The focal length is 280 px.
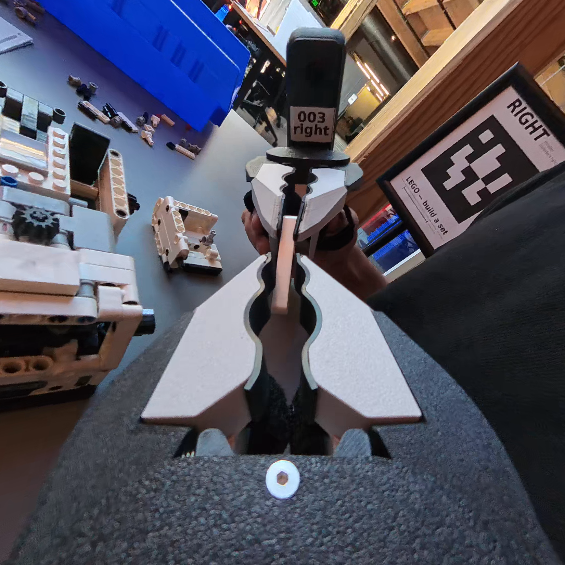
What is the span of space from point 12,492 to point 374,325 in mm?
152

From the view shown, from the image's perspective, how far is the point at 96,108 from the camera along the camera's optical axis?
27.6cm

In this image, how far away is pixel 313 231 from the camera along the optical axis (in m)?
0.153

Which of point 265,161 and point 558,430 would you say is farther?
point 265,161

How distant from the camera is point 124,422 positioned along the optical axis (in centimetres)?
6.3

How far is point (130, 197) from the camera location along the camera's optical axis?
17.1cm

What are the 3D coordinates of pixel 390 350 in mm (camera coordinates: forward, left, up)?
(81, -32, -20)

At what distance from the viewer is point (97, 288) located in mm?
112

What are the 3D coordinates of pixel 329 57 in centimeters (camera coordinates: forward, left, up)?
(21.0, -3.6, 16.9)

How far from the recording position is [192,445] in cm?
6.1

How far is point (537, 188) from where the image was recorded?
0.888 feet

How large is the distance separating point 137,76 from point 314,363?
1.483 feet

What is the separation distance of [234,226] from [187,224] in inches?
3.15

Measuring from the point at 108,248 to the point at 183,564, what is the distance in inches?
4.68

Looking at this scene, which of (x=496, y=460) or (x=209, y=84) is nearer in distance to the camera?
(x=496, y=460)

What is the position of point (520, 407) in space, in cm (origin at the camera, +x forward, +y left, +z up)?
(17.1, -15.1, -8.0)

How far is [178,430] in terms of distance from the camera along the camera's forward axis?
2.40 inches

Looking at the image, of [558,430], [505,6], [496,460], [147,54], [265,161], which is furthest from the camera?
[505,6]

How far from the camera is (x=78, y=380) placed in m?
0.127

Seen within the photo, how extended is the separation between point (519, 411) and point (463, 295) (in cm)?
10.2

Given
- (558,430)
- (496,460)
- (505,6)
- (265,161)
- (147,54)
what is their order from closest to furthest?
1. (496,460)
2. (558,430)
3. (265,161)
4. (147,54)
5. (505,6)

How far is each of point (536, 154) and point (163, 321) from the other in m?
0.688

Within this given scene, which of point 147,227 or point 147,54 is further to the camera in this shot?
point 147,54
